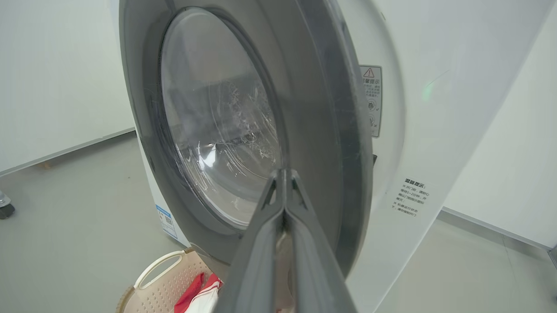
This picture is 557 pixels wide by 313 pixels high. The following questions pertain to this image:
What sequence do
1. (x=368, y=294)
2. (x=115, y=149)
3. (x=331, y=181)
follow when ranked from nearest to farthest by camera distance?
(x=331, y=181)
(x=368, y=294)
(x=115, y=149)

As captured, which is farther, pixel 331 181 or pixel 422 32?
pixel 422 32

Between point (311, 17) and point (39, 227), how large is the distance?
973mm

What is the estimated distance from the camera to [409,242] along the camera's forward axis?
0.905 ft

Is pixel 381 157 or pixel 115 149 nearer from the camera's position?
pixel 381 157

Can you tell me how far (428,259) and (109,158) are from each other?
4.562 ft

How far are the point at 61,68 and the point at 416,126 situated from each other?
44.55 inches

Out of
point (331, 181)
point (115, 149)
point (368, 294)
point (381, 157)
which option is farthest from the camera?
point (115, 149)

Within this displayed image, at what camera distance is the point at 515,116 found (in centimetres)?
65.3

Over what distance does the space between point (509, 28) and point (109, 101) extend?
1.232 m

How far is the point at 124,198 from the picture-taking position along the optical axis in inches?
31.47

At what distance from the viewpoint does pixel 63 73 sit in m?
0.799

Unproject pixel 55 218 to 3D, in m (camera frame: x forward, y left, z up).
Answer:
(0.676, 0.737, -0.202)

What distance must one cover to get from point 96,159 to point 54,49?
0.470 m

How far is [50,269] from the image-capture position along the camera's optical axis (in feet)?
1.721

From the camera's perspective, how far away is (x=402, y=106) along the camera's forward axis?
0.792 ft

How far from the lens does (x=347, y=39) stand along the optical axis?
134 millimetres

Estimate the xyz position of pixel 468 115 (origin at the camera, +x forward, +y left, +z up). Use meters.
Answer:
(0.208, -0.179, 0.039)

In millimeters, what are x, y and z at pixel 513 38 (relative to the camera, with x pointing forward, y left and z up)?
(177, -192, 97)

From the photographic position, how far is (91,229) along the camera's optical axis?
65.8 centimetres

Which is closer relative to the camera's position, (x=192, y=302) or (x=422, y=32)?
(x=422, y=32)

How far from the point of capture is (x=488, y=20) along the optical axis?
182mm

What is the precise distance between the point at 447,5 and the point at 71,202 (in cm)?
108.6
